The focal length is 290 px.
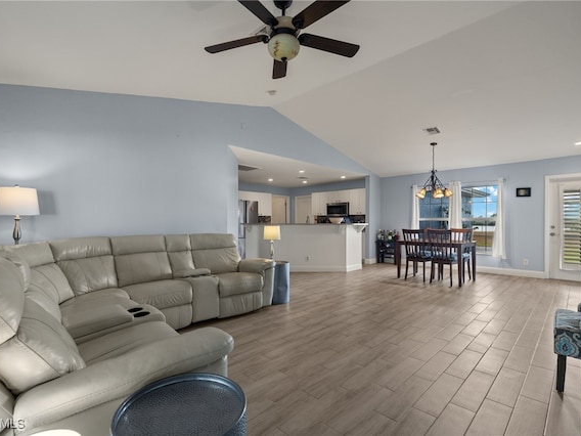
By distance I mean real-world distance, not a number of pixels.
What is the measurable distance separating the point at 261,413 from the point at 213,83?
3.55 m

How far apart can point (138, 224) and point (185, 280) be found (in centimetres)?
120

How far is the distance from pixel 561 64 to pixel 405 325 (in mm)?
3432

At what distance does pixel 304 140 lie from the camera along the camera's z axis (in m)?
5.72

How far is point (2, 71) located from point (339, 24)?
10.8 ft

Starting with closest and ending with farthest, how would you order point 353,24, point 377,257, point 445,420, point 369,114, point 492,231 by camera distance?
point 445,420 → point 353,24 → point 369,114 → point 492,231 → point 377,257

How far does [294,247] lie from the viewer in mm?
6389

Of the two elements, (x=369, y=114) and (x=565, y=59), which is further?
(x=369, y=114)

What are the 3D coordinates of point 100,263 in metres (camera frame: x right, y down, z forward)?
(-2.05, 0.49, 3.02)

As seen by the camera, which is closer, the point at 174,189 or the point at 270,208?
the point at 174,189

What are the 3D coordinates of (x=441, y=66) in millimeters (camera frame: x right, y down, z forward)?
(1824, -1842, 3541)

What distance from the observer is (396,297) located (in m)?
4.35

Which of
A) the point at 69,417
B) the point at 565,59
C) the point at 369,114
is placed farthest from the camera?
the point at 369,114

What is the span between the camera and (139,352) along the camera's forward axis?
1.12 meters

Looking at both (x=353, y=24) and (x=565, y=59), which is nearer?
(x=353, y=24)

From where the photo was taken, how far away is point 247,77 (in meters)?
3.55

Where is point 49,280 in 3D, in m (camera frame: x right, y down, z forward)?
(-2.02, 0.53, 2.33)

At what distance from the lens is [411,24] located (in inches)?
109

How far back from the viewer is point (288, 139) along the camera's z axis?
5.39 m

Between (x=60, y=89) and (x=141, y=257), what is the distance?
2.12 metres

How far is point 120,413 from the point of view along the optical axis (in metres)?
0.89

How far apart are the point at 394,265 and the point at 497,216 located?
8.04ft

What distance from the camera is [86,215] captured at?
3.36m
